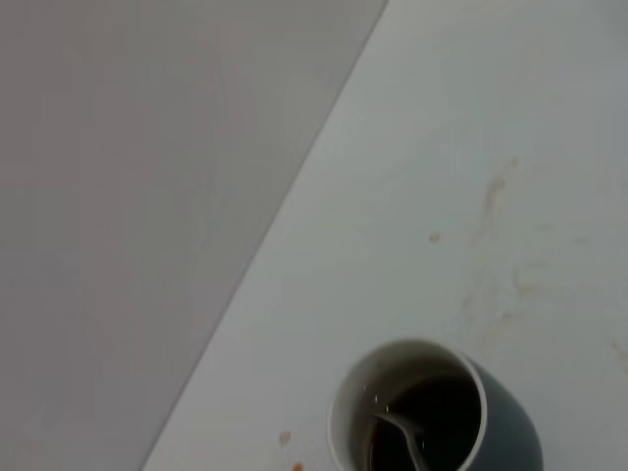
Pick the nearer of the spot at pixel (601, 454) and the spot at pixel (113, 330).
(a) the spot at pixel (113, 330)
(b) the spot at pixel (601, 454)
(b) the spot at pixel (601, 454)
Next, the distance between the spot at pixel (601, 454) and the spot at pixel (435, 54).
(a) 810mm
(b) 403mm
(b) 403mm
distance camera the spot at pixel (435, 54)
(a) 587mm
(b) 332mm
(a) 587mm
